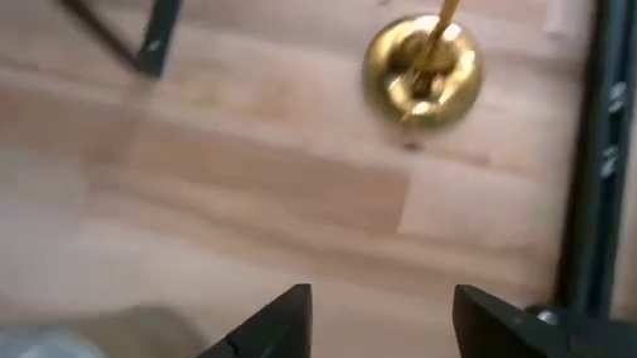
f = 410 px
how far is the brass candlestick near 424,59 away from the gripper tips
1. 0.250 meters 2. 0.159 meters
2
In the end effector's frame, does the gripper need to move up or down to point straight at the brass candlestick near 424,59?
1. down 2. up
2
